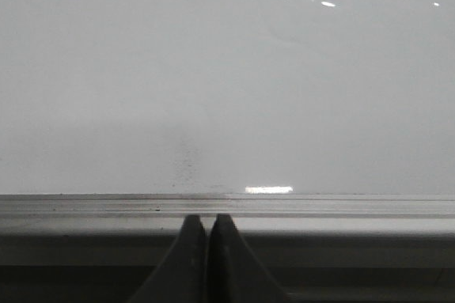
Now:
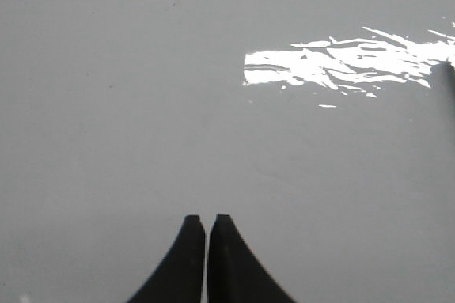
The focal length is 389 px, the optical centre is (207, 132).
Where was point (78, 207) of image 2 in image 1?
[73, 79]
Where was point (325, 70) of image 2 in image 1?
out of view
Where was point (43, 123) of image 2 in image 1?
out of view
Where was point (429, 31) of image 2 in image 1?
out of view
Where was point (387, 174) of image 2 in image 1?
[425, 34]
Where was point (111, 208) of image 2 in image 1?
[109, 79]
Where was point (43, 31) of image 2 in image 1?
out of view
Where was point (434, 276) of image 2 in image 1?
out of view
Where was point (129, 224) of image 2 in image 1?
[130, 96]
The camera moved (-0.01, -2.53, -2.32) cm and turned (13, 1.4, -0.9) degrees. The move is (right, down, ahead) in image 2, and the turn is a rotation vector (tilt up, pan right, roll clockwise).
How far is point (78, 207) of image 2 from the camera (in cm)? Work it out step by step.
In image 1: (73, 79)
Lens distortion: small
Without the rotation = (73, 79) rotated by (-13, -1.4, 0.9) degrees = (63, 165)
Shift in y = 165 − 207 = -42 px
Pixels from centre = 165 − 132 = 33 px
Depth = (focal length × move down − pixels from centre × move ahead) ÷ shift = (389 × (-2.53) − 33 × (-2.32)) ÷ (-42) = (-984.17 − (-76.56)) ÷ (-42) = -907.61 ÷ (-42) = 21.6 cm
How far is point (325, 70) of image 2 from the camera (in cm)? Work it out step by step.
In image 1: out of view, so can't triangulate
Depth ≈ 24.5 cm
